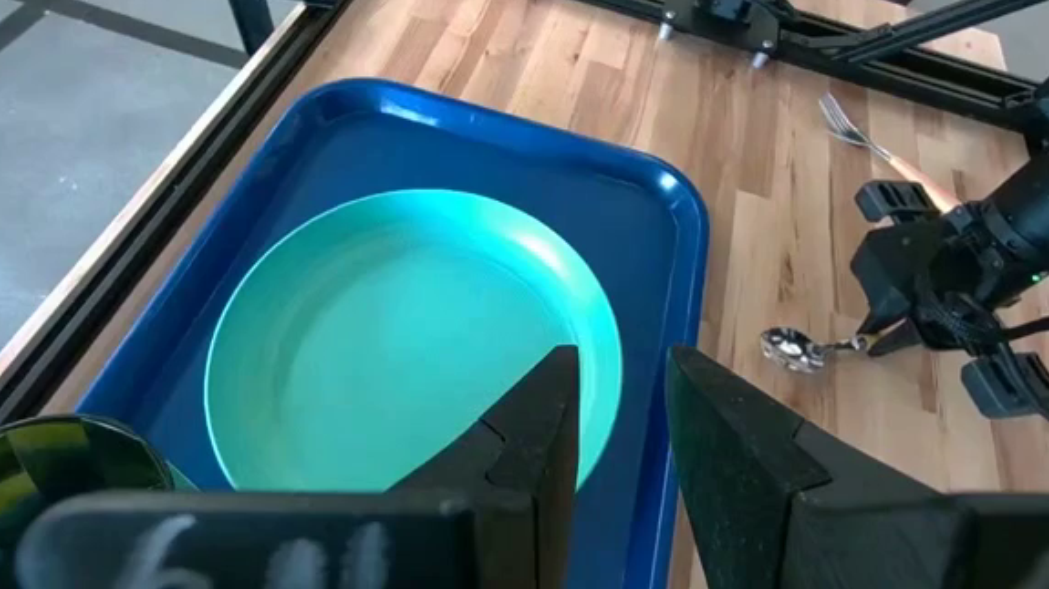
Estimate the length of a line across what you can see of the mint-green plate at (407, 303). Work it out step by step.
Actual span: about 25.1 cm
Opposite edges: (214, 340), (617, 340)
Span in the image = 617 - 214 = 403 px
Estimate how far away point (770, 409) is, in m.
0.079
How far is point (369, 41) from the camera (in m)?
0.567
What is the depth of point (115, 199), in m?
1.389
